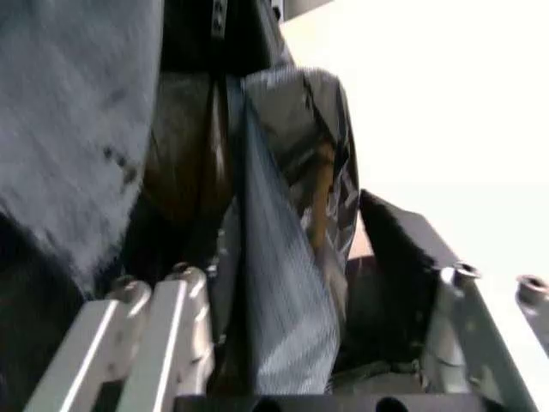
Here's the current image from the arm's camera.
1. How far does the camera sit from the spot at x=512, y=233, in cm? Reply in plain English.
The distance from the camera to the spot at x=512, y=233 is 35.9 cm.
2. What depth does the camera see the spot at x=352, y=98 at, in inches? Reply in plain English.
From where the picture was taken, the spot at x=352, y=98 is about 21.0 in away.
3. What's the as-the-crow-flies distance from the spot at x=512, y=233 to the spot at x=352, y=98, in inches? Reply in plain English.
Straight-line distance, the spot at x=512, y=233 to the spot at x=352, y=98: 11.8 in.
